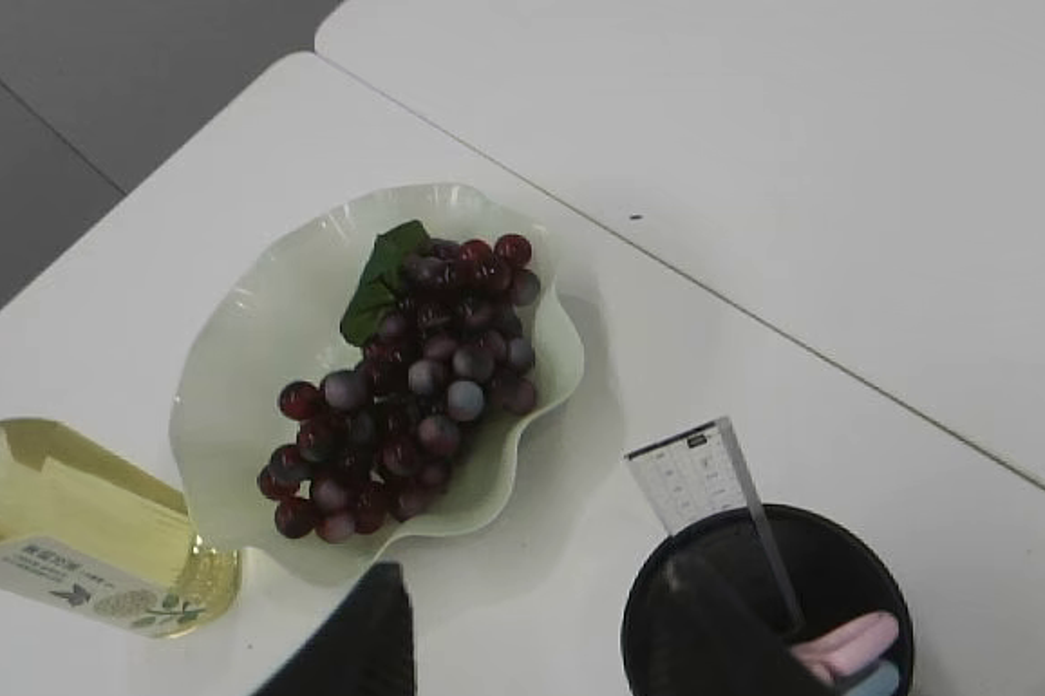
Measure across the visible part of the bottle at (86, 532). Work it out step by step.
Actual span ≈ 7.2 cm
Opposite edges: (62, 607), (112, 452)
Apparent span = √((112 − 62)² + (607 − 452)²) = 163 px
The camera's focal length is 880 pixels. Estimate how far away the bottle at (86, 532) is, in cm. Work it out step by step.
Distance from the camera = focal length × actual span ÷ apparent span = 880 × 7.2 ÷ 163 = 38.9 cm
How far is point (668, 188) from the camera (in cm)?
49.2
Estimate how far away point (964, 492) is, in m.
0.361
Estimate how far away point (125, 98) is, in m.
1.097
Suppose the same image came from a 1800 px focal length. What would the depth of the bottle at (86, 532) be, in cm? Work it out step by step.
Distance from the camera = focal length × actual span ÷ apparent span = 1800 × 7.2 ÷ 163 = 79.5 cm
